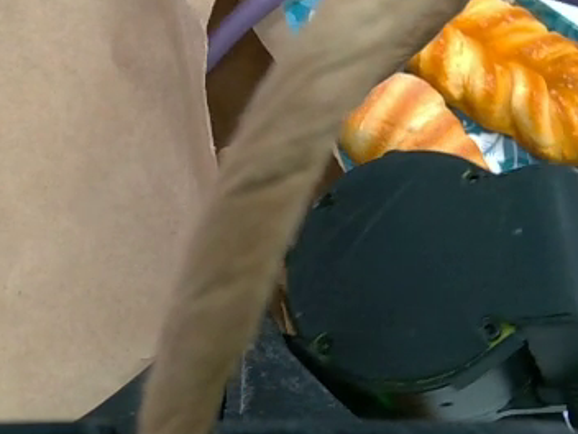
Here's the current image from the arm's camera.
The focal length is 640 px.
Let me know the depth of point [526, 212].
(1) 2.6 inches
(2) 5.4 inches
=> (2) 5.4 inches
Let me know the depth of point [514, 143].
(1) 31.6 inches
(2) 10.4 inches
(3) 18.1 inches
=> (3) 18.1 inches
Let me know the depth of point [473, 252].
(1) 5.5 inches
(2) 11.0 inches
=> (1) 5.5 inches
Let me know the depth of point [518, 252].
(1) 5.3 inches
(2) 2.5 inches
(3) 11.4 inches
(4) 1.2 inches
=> (1) 5.3 inches
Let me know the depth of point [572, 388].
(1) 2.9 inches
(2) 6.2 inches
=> (2) 6.2 inches
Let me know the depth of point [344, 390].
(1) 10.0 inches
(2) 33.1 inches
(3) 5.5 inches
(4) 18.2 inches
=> (3) 5.5 inches
